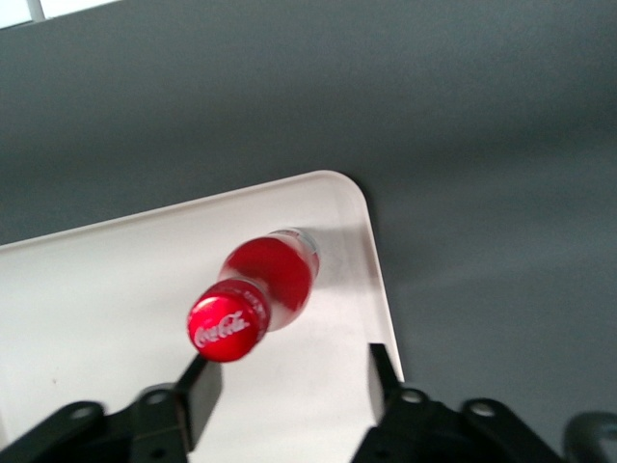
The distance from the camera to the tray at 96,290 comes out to 317 millimeters.
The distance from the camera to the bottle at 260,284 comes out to 148 millimeters.
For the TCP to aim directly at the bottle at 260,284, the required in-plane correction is 11 millimeters left and 33 millimeters up.
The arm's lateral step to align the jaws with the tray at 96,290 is 177 millimeters left.
